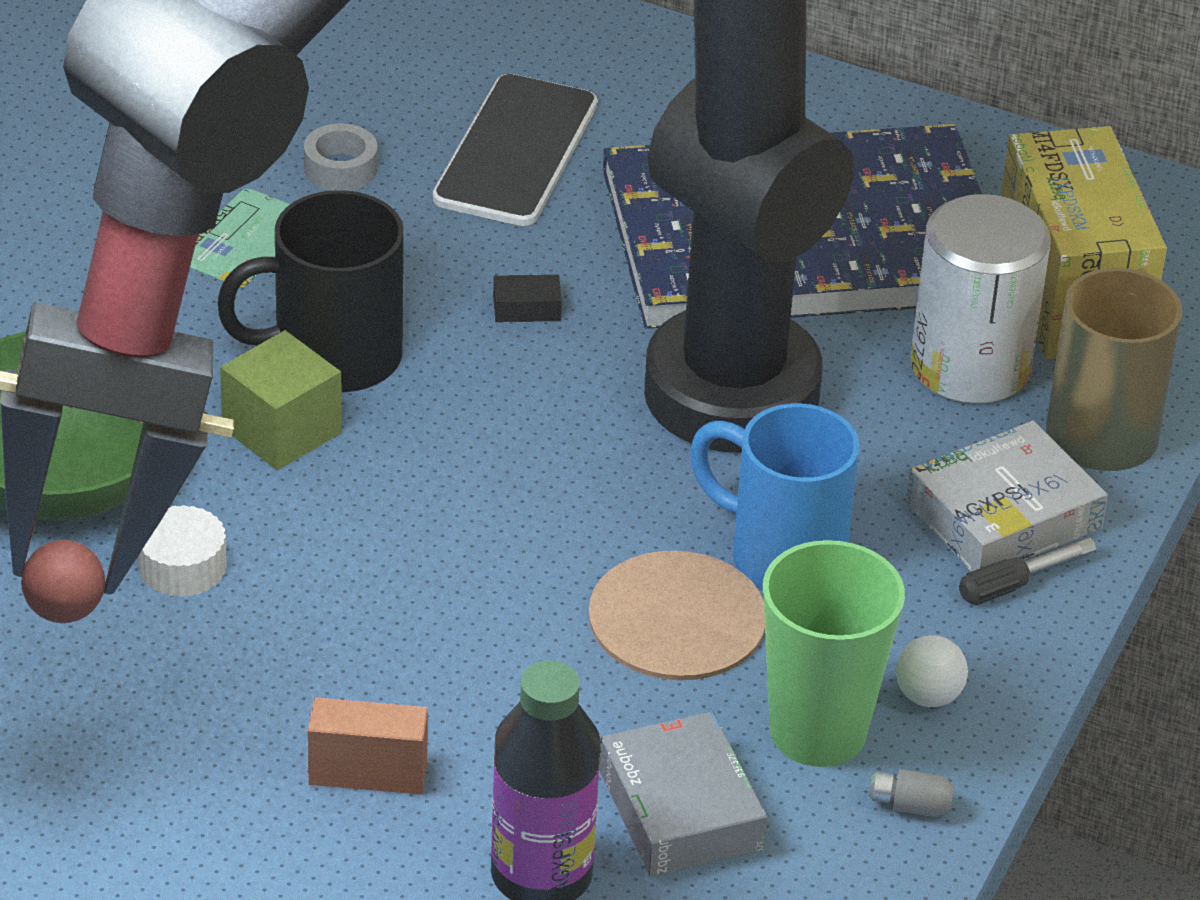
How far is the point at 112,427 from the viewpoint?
2.315 m

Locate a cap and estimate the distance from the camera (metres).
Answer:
(184,553), 2.215 metres

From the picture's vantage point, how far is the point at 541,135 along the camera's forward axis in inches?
100.08

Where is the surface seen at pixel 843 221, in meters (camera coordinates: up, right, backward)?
(0.144, 0.154, -2.470)

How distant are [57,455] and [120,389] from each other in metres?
0.376

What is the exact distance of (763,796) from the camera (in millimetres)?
2126

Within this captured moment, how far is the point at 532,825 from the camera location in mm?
2018

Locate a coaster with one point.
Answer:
(677, 615)

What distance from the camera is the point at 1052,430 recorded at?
2343 millimetres

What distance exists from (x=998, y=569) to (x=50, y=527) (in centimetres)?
54.7

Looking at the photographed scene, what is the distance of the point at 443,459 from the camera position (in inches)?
91.27

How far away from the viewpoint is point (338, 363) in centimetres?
234.3

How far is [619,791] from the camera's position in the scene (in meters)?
2.103

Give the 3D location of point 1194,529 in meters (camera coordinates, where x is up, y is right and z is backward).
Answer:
(-0.058, 0.434, -2.856)

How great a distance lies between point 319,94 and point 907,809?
0.725 meters

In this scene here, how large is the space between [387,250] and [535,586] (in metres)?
0.250

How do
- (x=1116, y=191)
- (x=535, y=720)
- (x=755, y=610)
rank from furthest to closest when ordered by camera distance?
(x=1116, y=191)
(x=755, y=610)
(x=535, y=720)

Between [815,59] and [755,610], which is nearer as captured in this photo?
[755,610]

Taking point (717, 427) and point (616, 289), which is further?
point (616, 289)
